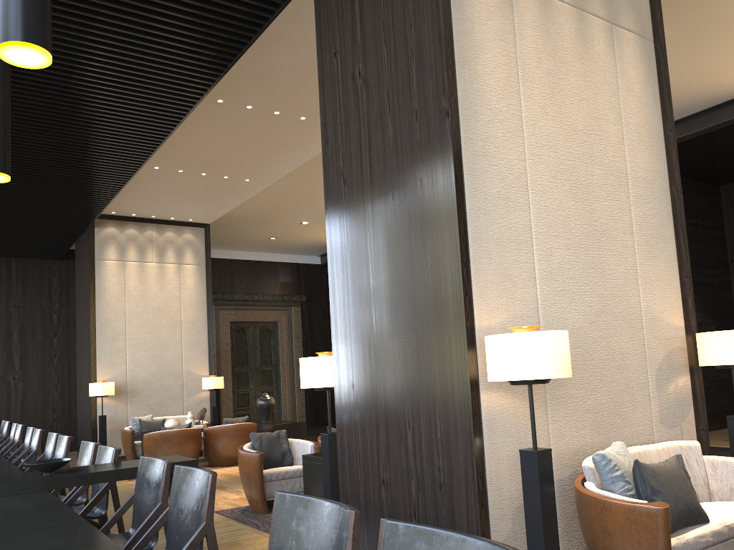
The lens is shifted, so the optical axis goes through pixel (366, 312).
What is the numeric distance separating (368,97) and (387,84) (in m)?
0.19

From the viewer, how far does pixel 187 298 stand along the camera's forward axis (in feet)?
37.7

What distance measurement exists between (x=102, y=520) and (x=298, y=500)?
2.87 metres

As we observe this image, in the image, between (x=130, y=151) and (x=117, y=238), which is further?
(x=117, y=238)

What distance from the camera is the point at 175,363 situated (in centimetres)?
1123

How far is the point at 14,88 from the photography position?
5.74 m

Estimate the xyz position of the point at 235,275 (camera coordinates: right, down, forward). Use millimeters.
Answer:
(-3172, -898, 15305)

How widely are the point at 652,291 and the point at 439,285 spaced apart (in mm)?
1678

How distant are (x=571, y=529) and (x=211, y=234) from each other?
11.5 metres

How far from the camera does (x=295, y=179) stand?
402 inches

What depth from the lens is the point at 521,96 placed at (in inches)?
141

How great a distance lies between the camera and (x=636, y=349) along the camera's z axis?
12.8ft

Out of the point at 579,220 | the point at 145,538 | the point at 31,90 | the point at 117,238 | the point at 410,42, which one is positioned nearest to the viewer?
the point at 145,538

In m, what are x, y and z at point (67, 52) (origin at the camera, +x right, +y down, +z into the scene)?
(-2.44, -2.12, 5.17)

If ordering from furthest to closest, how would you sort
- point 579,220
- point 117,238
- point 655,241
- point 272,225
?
point 272,225, point 117,238, point 655,241, point 579,220

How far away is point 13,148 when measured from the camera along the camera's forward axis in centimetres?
710

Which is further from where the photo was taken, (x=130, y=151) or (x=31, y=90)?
(x=130, y=151)

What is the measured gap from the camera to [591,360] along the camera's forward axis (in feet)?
12.0

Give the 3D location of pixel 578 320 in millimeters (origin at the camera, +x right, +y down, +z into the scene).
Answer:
(1203, 45, 3616)

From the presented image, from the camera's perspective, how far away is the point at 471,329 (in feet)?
10.3

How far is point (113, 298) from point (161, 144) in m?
4.40

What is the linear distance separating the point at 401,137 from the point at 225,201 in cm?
746

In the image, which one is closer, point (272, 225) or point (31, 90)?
point (31, 90)
